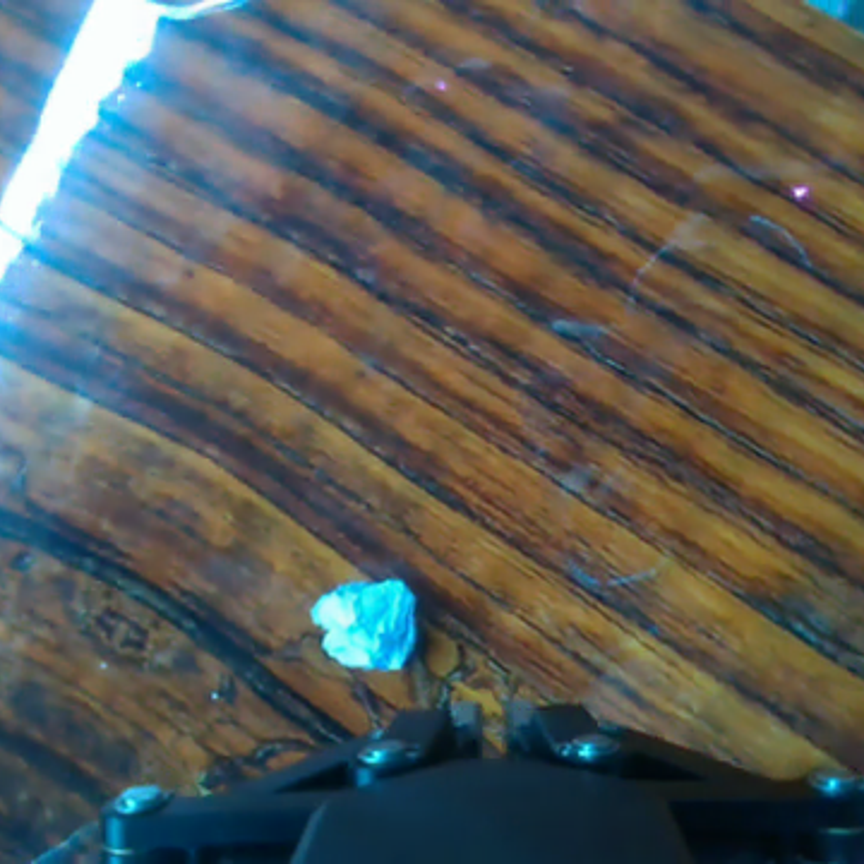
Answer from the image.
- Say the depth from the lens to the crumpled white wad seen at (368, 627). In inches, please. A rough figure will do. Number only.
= 13
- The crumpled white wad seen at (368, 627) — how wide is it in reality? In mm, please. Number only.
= 34
